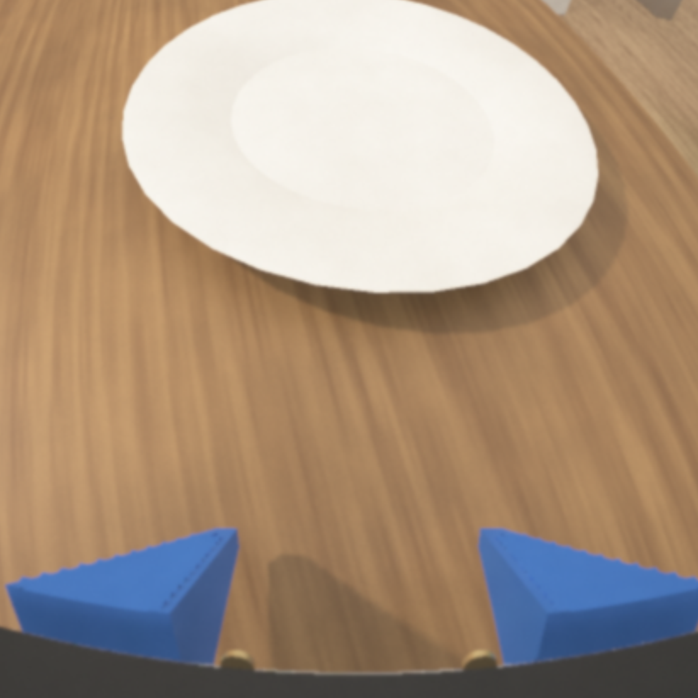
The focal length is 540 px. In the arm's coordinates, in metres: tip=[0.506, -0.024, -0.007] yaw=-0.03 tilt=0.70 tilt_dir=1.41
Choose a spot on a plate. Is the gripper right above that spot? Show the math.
Plate: pixel (360, 143)
Going straight down, the gripper lands at: (352, 547)
Offset right in the picture ≈ 0.002 m
Offset up in the picture ≈ 0.143 m
Picture right, in the arm's axes = (cos(yaw), sin(yaw)) = (cos(-0.03), sin(-0.03)) = (1.000, -0.030)
Picture up, in the arm's axes = (-sin(yaw), cos(yaw)) = (0.030, 1.000)
Move = offset right × picture right + offset up × picture up = 0.002 × (1.000, -0.030) + 0.143 × (0.030, 1.000) = (0.006, 0.143) m
Target = tip + move = (0.506, -0.024) + (0.006, 0.143) = (0.512, 0.119) m
Length of the move = √(0.006² + 0.143²) = 0.143 m
Lined up (within 0.02 m)? 0.143 ≥ 0.02, so no
